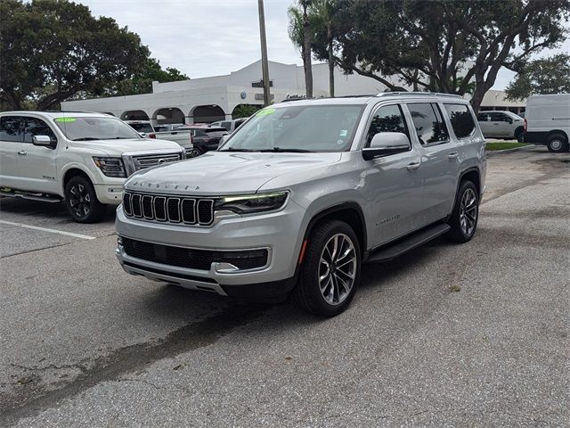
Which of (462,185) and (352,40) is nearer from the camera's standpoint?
(462,185)

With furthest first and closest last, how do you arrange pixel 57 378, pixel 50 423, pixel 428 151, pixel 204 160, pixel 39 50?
pixel 39 50, pixel 428 151, pixel 204 160, pixel 57 378, pixel 50 423

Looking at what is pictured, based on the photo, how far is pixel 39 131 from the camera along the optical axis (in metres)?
9.56

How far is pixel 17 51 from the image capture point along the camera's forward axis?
105 ft

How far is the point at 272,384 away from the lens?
3.30 meters

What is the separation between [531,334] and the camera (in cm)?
394

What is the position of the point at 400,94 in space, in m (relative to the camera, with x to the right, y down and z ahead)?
(1.27, -1.32, 5.73)

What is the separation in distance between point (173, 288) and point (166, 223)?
1.36 m

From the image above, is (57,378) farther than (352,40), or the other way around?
(352,40)

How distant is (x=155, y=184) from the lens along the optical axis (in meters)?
4.19

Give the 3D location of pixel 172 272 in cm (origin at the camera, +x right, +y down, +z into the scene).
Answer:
(-87, 45, 402)

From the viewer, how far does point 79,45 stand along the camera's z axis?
34.6 metres

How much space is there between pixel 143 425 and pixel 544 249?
539cm

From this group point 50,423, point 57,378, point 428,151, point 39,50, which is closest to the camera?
point 50,423

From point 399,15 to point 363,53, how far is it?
317 centimetres

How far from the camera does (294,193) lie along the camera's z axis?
392cm

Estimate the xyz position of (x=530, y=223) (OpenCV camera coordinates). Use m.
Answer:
(3.80, 0.14, 8.03)

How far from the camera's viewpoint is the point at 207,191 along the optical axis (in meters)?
3.83

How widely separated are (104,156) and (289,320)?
545cm

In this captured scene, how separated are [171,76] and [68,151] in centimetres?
7046

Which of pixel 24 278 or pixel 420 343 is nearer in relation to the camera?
pixel 420 343

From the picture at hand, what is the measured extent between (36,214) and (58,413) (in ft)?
25.8

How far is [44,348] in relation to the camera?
397 centimetres
